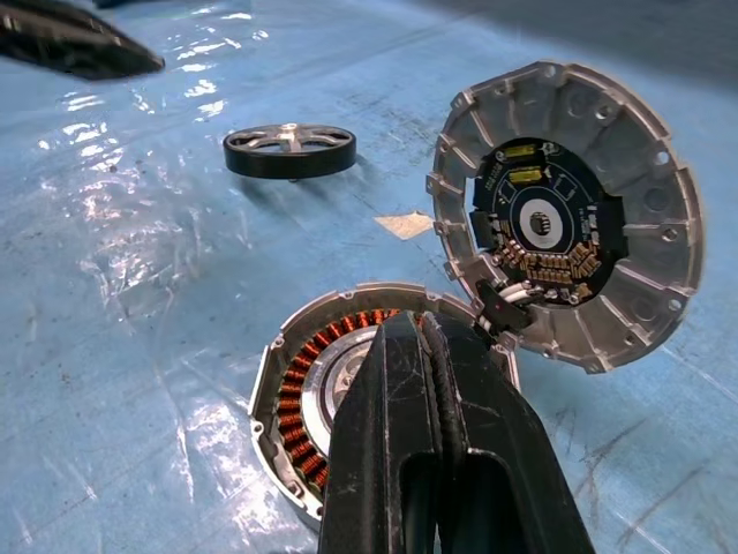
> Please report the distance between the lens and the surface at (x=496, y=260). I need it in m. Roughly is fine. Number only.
0.16
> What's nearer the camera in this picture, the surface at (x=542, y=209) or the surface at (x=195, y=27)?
surface at (x=542, y=209)
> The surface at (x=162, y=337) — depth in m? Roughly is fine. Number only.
0.21
